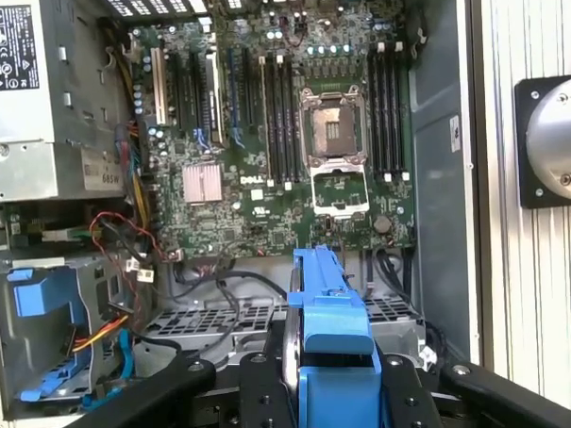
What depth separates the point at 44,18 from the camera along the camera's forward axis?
30.5 centimetres

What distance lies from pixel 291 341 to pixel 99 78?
1.246 feet

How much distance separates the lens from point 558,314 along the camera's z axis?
1.557 feet

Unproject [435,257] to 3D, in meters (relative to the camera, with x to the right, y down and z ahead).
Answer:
(0.160, 0.047, 0.394)

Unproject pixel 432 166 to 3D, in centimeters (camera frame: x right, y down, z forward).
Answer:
(15.4, -5.0, 38.9)

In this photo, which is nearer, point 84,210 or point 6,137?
point 6,137

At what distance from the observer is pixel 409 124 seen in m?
0.45

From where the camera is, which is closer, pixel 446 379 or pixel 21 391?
pixel 446 379

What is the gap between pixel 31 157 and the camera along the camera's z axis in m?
0.31

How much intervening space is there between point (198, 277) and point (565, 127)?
469mm

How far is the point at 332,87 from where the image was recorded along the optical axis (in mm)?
449

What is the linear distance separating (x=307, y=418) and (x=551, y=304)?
0.51 meters

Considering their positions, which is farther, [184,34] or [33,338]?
[184,34]

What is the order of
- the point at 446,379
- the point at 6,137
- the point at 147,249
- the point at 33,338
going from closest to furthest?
the point at 446,379 < the point at 6,137 < the point at 33,338 < the point at 147,249

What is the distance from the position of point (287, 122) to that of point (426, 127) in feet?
0.52

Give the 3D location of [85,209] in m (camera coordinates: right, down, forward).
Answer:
(-0.229, -0.005, 0.428)

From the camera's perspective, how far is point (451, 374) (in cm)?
10.6

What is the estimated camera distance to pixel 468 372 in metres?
0.11

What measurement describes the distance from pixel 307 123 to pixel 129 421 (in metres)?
0.40

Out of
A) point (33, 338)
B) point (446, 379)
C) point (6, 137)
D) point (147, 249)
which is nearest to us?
point (446, 379)

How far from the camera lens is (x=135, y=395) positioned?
93 millimetres

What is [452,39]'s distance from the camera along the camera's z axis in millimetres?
319

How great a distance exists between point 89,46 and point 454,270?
0.41 meters
